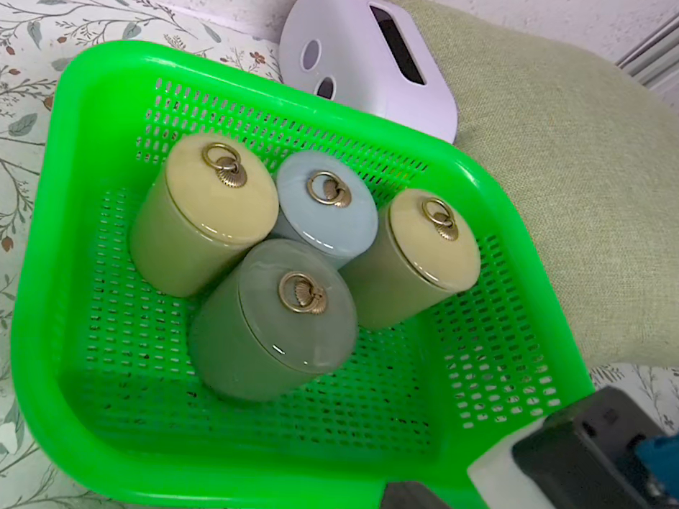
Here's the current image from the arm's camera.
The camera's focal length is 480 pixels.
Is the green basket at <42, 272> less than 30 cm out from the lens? yes
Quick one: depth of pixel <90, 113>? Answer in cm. Roughly 27.3 cm from the viewpoint.
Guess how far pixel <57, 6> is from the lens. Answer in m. That's 0.391 m.
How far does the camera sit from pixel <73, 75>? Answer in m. The depth is 0.255 m.
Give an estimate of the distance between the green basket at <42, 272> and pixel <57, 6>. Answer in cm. That's roughly 32.7 cm.
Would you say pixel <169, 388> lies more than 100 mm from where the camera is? yes
